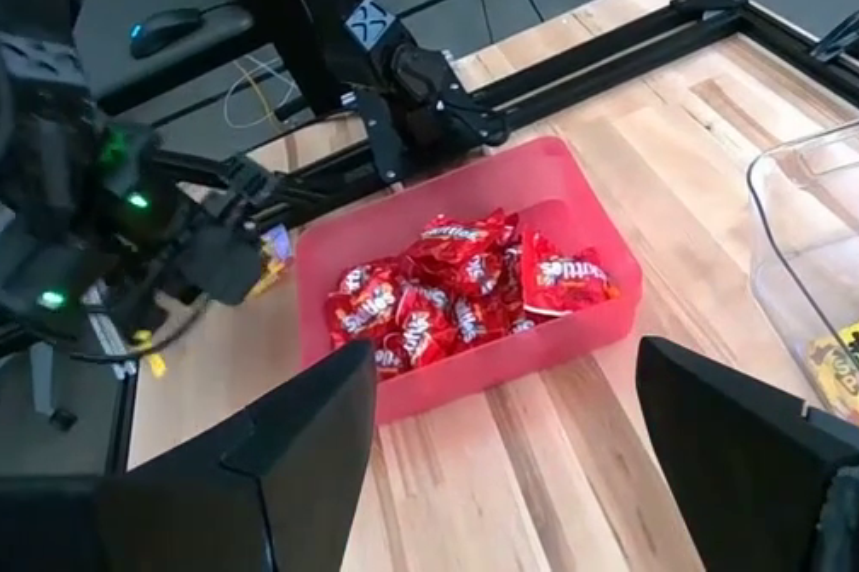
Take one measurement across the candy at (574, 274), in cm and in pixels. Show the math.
True size ≈ 6.8 cm
Edge pixels: (522, 274), (605, 274)
Apparent size = 605 - 522 = 83 px
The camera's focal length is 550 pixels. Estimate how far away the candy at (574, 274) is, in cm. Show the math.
Distance = focal length · true size / apparent size = 550 · 6.8 / 83 = 45.1 cm
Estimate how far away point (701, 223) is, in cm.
46.8
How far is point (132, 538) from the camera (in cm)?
3.9
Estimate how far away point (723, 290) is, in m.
0.424
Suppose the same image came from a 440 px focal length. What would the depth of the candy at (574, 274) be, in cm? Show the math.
Distance = focal length · true size / apparent size = 440 · 6.8 / 83 = 36.0 cm
